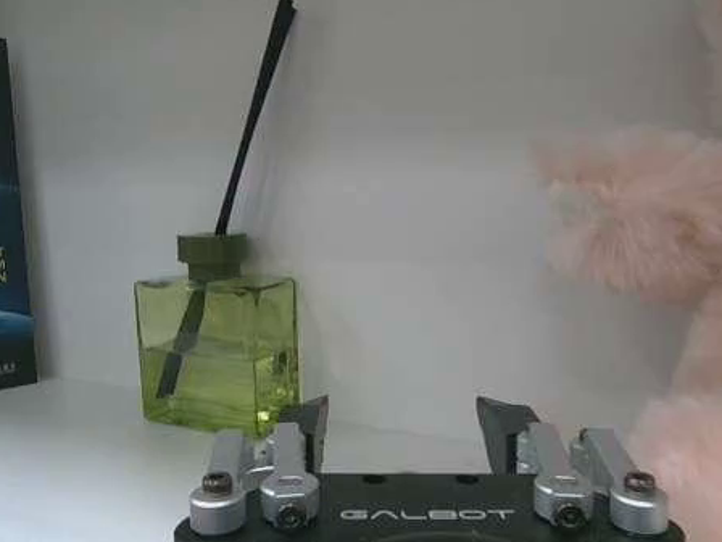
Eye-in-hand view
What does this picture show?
A robot gripper faces a white shelf holding a green glass bottle with dark sticks in it, with something fluffy and pink on the right and a dark blue item at the left edge.

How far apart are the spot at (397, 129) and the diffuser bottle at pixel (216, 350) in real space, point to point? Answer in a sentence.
The distance separating the spot at (397, 129) and the diffuser bottle at pixel (216, 350) is roughly 0.159 metres.

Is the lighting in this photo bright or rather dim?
Rather dim

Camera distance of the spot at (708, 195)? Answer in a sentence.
The spot at (708, 195) appears at a camera distance of 0.186 metres.

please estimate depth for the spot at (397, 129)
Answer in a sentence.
The distance from the camera to the spot at (397, 129) is 0.335 metres.

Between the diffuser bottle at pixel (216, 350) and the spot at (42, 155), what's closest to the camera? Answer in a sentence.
Of the diffuser bottle at pixel (216, 350) and the spot at (42, 155), the shallower in depth is the diffuser bottle at pixel (216, 350).

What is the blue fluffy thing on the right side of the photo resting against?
The fluffy thing is pink, not blue.

